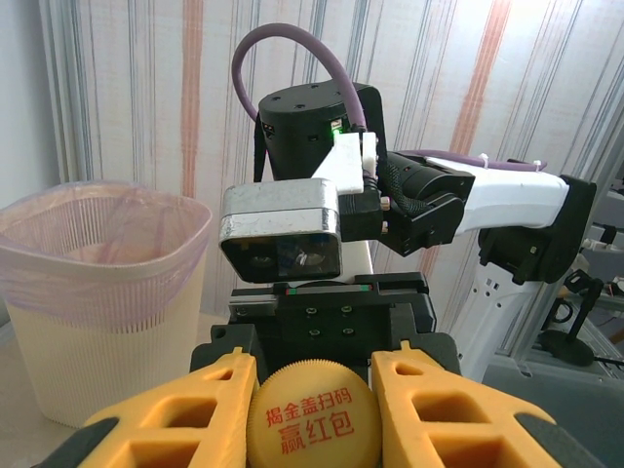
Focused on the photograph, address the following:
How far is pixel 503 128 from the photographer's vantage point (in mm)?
692

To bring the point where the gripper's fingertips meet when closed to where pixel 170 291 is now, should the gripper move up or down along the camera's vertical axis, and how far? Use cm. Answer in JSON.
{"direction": "down", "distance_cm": 3.9}

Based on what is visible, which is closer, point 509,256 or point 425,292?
point 425,292

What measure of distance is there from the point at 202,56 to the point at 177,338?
0.508 metres

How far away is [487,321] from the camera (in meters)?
0.467

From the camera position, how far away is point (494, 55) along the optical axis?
650mm

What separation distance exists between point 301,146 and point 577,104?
27.10 inches

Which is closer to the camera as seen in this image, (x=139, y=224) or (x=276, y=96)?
(x=276, y=96)

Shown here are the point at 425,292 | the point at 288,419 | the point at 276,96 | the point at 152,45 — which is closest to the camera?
the point at 288,419

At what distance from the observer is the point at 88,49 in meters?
0.719

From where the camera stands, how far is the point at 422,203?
0.257 meters

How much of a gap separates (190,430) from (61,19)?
87.2 cm

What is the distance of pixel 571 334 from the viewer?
916mm

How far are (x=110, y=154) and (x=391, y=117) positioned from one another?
58.1cm

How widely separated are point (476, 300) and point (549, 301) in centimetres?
44.0

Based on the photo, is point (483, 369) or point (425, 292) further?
point (483, 369)

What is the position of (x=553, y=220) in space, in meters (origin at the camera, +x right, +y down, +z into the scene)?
(0.261, -0.011, 0.401)

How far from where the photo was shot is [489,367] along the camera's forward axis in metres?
0.813

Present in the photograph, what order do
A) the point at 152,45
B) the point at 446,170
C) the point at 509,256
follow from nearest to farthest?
1. the point at 446,170
2. the point at 509,256
3. the point at 152,45

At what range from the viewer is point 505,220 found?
36.4 centimetres

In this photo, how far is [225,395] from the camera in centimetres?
7.1

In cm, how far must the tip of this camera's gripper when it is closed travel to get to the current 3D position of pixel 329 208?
5.4

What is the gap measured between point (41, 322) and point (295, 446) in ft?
1.640

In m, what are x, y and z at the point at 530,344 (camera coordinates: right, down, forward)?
(0.493, 0.250, 0.832)

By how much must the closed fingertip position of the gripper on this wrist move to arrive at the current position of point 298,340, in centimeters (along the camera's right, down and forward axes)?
(-0.5, 1.8, 8.9)

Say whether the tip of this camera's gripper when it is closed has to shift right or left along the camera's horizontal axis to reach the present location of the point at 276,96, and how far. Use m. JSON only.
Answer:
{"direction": "left", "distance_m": 0.020}

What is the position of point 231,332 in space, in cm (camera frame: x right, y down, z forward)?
(-3.4, 4.5, 16.7)
